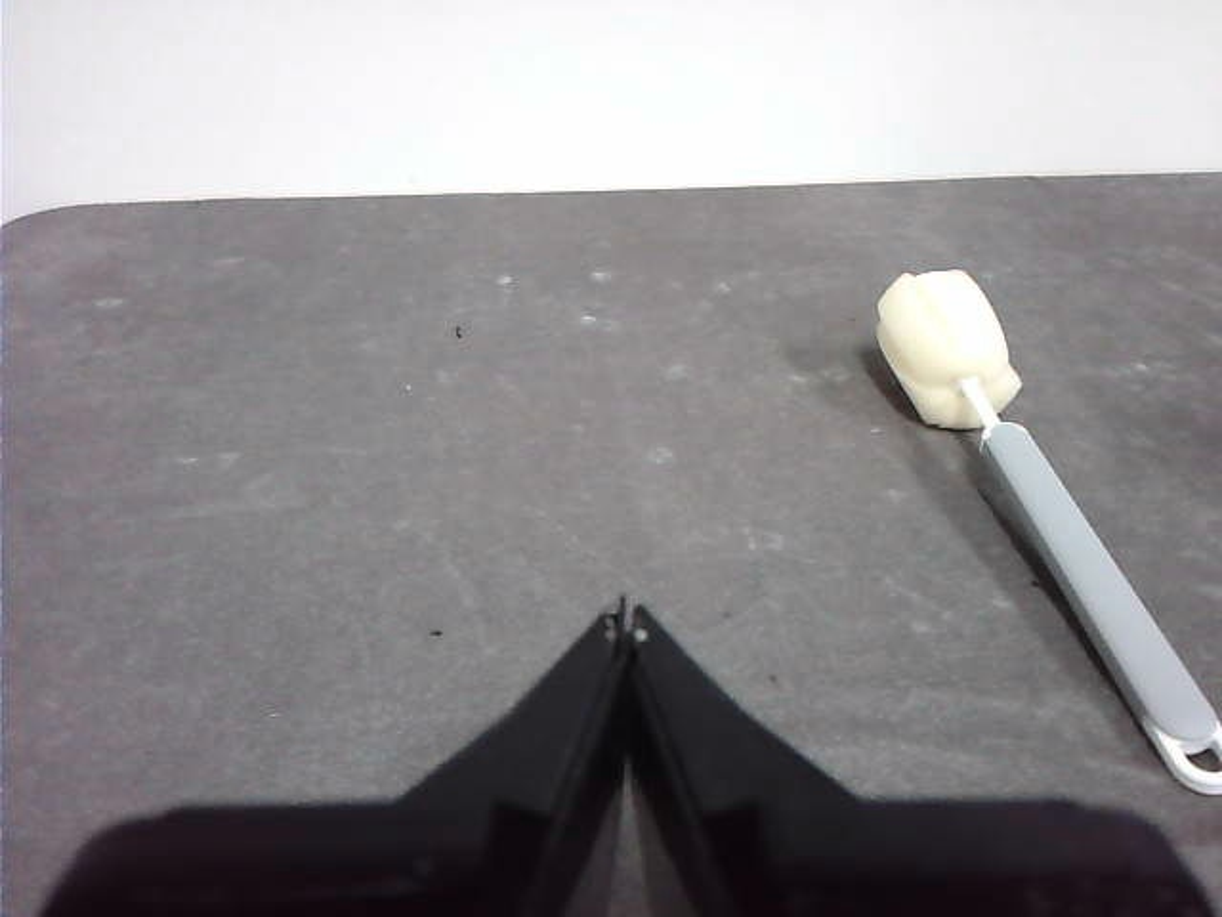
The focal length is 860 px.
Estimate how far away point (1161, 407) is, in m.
0.44
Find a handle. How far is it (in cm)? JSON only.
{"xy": [1177, 717], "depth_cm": 25.9}
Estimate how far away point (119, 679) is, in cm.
27.7
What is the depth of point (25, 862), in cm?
22.4
